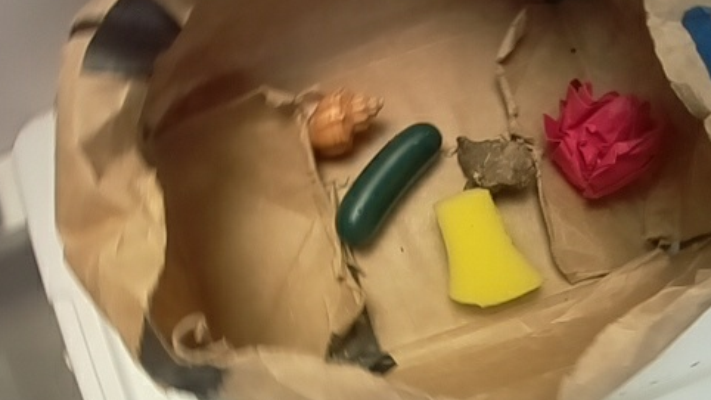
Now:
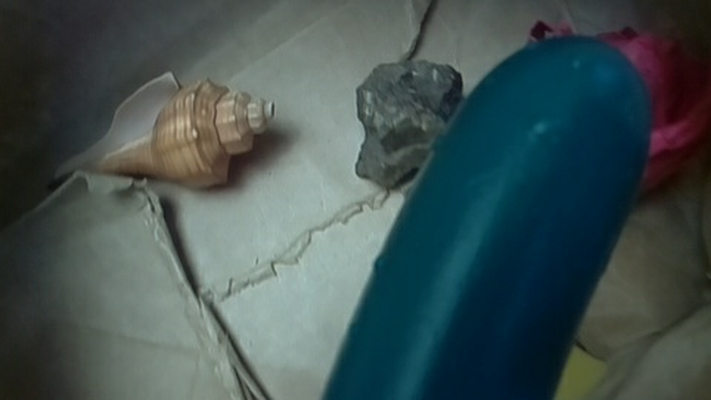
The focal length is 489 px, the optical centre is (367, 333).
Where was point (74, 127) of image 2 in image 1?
[274, 63]
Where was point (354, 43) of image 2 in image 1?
[457, 59]
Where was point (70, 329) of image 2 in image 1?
[234, 185]
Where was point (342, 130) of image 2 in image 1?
[438, 107]
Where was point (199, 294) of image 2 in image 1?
[324, 182]
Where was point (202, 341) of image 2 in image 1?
[321, 211]
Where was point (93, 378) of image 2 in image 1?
[239, 220]
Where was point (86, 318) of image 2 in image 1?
[247, 180]
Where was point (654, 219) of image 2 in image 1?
[616, 202]
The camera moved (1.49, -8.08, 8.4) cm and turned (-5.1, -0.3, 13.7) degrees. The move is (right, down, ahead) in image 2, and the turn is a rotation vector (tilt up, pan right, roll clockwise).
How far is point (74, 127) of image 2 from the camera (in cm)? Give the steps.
In image 1: (274, 63)
Lens distortion: too large to triangulate
Depth: about 15.6 cm
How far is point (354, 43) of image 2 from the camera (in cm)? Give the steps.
In image 1: (457, 59)
Lens distortion: too large to triangulate
Depth: about 15.5 cm
